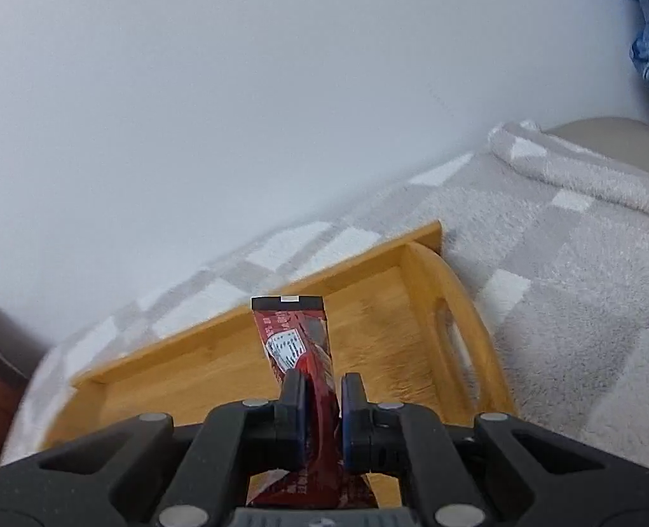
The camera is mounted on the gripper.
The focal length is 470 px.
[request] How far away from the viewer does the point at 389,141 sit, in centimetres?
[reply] 51.0 centimetres
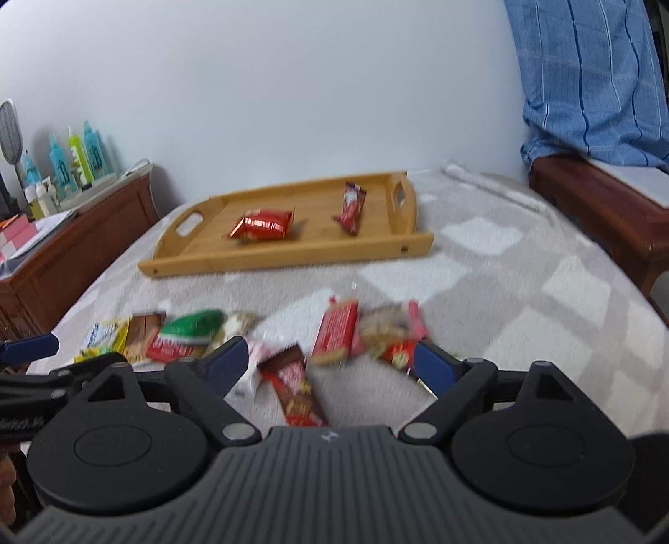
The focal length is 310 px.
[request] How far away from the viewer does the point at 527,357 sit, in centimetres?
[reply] 20.5 centimetres
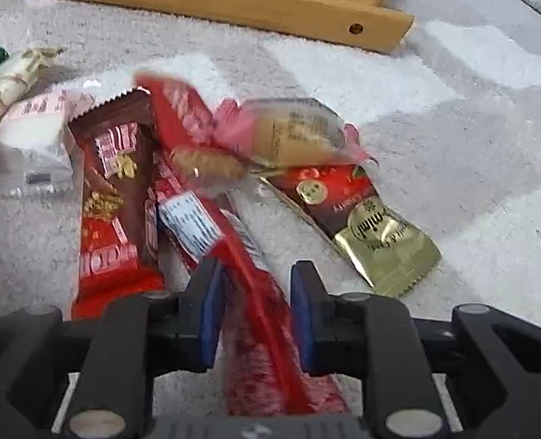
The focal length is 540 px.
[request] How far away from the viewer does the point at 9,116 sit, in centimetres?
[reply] 21.2 centimetres
